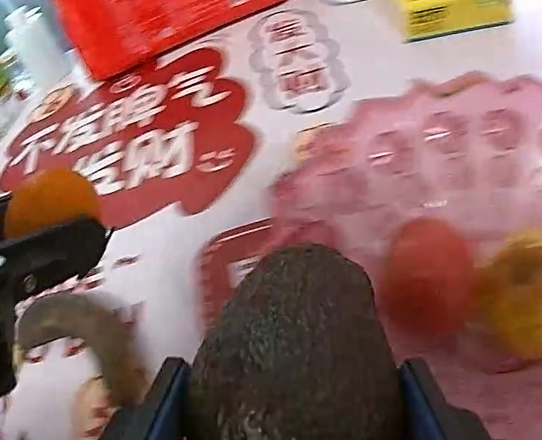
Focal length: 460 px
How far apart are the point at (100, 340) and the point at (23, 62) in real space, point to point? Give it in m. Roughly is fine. 0.49
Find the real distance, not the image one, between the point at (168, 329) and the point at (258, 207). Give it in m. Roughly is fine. 0.12
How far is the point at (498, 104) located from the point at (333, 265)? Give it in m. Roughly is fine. 0.23
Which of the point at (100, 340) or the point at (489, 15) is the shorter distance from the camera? point at (100, 340)
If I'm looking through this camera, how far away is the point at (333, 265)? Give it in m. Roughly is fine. 0.12
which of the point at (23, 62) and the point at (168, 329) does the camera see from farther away point at (23, 62)
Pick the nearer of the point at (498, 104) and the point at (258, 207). point at (498, 104)
